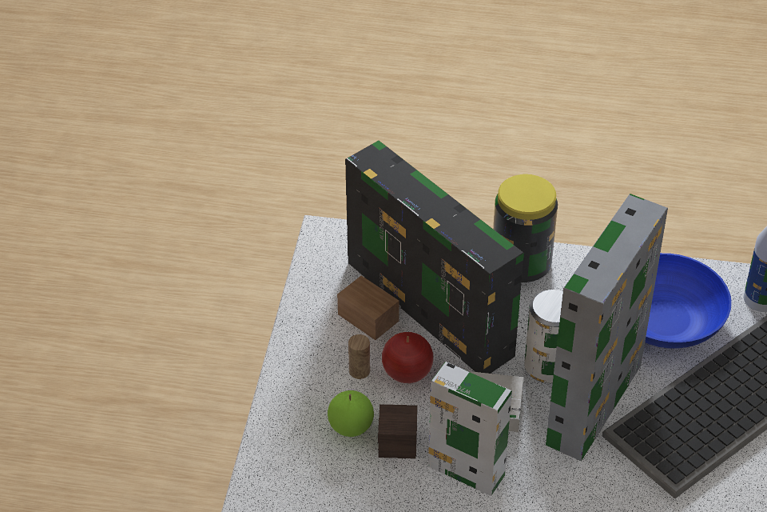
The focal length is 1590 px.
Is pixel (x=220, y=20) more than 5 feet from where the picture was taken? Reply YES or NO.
YES

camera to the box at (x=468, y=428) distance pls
6.4 feet

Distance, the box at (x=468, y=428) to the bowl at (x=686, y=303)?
1.5 feet

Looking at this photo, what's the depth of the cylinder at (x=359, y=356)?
7.0 feet

